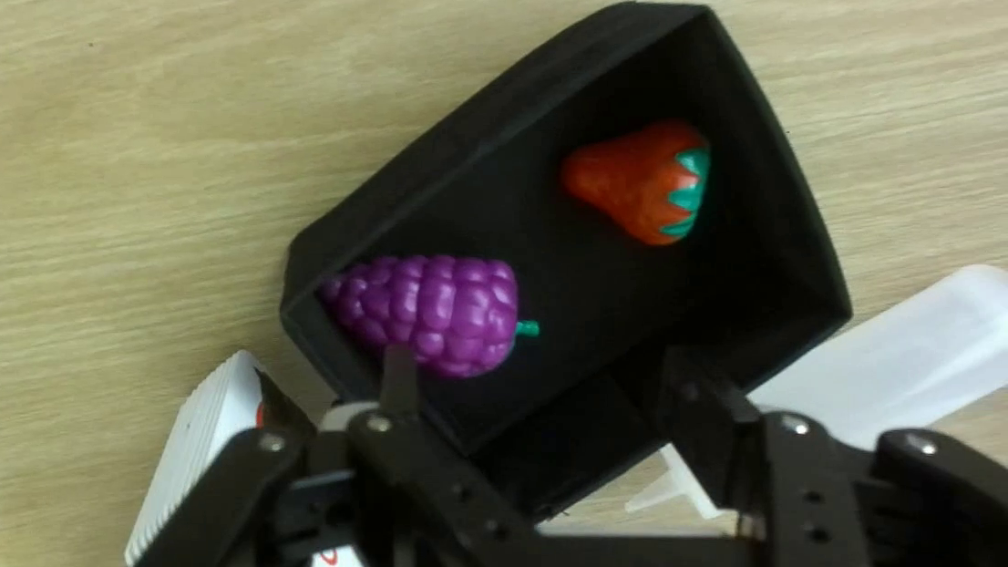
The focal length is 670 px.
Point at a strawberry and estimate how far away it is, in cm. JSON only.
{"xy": [640, 185], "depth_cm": 23.6}
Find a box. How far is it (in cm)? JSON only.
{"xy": [497, 128], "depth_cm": 20.9}
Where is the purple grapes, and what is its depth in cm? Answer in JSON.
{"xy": [434, 312], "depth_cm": 24.3}
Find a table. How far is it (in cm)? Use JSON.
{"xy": [68, 200], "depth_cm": 25.8}
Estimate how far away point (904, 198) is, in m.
0.303
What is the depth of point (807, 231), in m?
0.234
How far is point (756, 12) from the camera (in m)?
0.261
